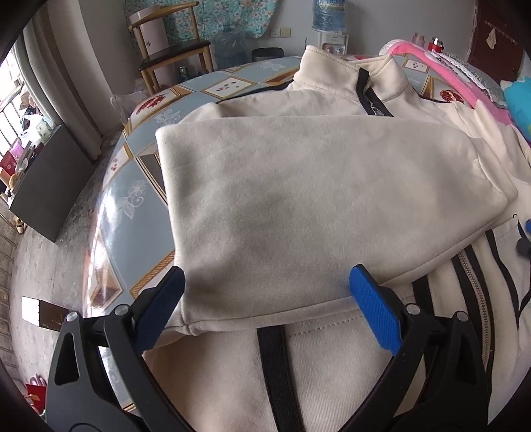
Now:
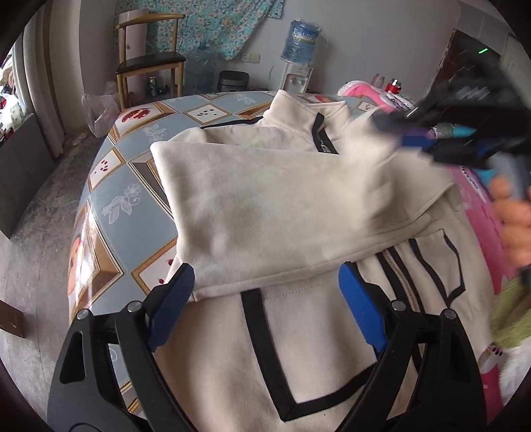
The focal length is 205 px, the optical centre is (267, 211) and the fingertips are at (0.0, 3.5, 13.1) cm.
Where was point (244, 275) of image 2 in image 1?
[262, 307]
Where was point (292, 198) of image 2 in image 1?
[338, 180]
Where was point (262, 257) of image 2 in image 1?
[291, 275]
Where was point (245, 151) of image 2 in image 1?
[271, 122]
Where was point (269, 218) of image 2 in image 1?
[304, 211]
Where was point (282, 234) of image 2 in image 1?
[323, 235]
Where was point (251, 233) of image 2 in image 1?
[277, 236]
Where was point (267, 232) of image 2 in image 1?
[302, 233]
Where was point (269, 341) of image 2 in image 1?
[291, 391]
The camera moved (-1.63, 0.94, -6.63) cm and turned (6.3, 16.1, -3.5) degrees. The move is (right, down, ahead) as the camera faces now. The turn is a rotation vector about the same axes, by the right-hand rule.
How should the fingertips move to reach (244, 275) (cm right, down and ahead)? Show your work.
Match in image 1: (262, 307)
Lens distortion: small
Without the rotation = (262, 307) rotated by (-6.3, -16.1, 3.5) degrees = (193, 340)
Disparity in y = 340 − 275 = 65 px
Pixels from centre = 340 − 211 = 129 px
Depth = (focal length × move down − pixels from centre × move ahead) / disparity = (205 × 0.94 − 129 × (-6.63)) / 65 = (192.7 − (-855.27)) / 65 = 1047.97 / 65 = 16.1 cm
Right of the camera ≈ -1.9 cm
Down from the camera ≈ 5.3 cm
Offset = (right, down, depth) − fingertips = (-1.9, 5.3, 16.1) − (0.0, 3.5, 13.1) = (-1.9, 1.8, 3.0) cm
Between the fingers? no
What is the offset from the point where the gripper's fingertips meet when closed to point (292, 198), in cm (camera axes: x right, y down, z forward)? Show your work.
Match in image 1: (338, 180)
Lens distortion: too large to triangulate
Depth ≈ 22.8 cm
Right of the camera = (x − centre x) × depth / focal length = (292 − 267) × 22.8 / 205 = 2.8 cm
Down from the camera = (y − centre y) × depth / focal length = (198 − 211) × 22.8 / 205 = -1.4 cm
Offset = (right, down, depth) − fingertips = (2.8, -1.4, 22.8) − (0.0, 3.5, 13.1) = (2.8, -4.9, 9.7) cm
Between the fingers? no
